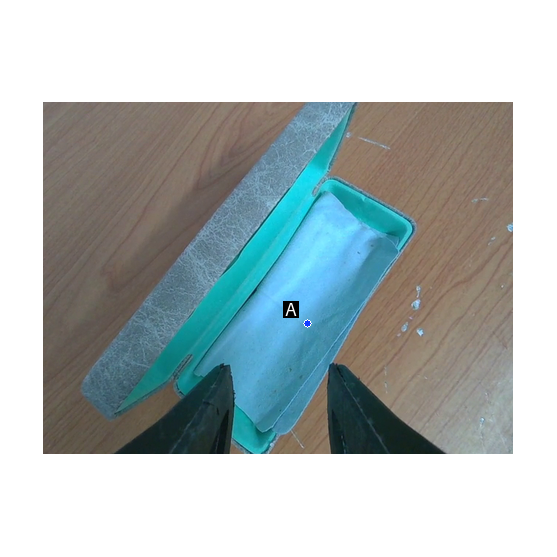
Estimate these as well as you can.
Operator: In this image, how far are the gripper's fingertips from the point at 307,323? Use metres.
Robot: 0.080 m.
